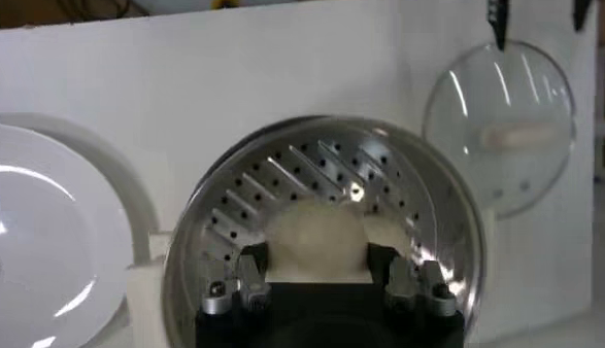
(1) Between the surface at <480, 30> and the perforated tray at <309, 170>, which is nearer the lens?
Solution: The perforated tray at <309, 170>.
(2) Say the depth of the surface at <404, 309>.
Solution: Roughly 5.8 inches.
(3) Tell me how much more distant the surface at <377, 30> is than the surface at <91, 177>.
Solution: Roughly 2.7 inches.
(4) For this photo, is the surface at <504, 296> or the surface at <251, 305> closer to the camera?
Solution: The surface at <251, 305>.
